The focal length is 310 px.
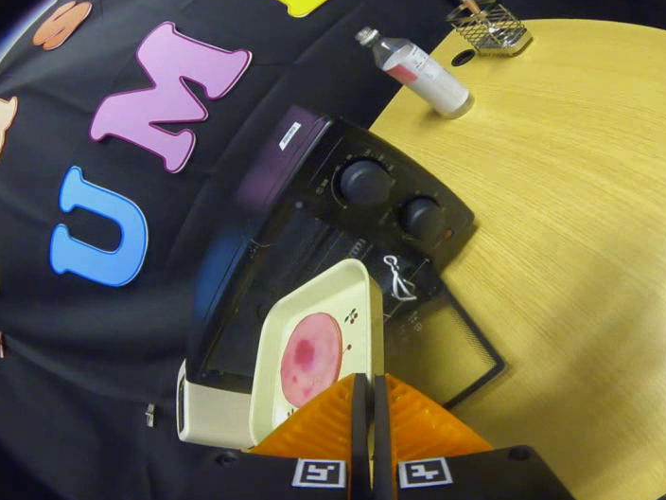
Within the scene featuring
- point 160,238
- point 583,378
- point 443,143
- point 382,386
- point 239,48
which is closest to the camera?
point 382,386

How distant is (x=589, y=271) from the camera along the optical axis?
176 millimetres

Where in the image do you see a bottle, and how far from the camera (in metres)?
[417,71], 0.319 metres

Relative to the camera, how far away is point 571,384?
0.154 meters

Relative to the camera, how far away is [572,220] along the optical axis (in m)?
0.203

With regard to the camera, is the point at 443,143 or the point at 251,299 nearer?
the point at 251,299

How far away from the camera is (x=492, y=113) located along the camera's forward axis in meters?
0.326

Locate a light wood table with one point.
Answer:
(654, 232)

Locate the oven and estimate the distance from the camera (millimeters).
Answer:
[323, 213], 224 millimeters

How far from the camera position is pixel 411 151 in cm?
44.9

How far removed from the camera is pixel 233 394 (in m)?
0.505

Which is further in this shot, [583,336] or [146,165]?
[146,165]

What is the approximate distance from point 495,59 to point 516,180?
11.25 inches

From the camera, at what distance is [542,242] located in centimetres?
22.4

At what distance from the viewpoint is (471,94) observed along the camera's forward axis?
1.189ft

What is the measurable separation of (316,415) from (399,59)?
411 mm

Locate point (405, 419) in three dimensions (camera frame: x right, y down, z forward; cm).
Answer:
(2.5, 7.1, 9.6)

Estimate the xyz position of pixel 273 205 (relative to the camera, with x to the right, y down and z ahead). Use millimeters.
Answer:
(-41, -35, 211)

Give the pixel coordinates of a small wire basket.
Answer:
(490,26)

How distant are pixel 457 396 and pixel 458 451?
188mm

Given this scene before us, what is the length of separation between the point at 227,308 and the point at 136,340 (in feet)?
2.620

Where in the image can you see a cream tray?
(360, 298)
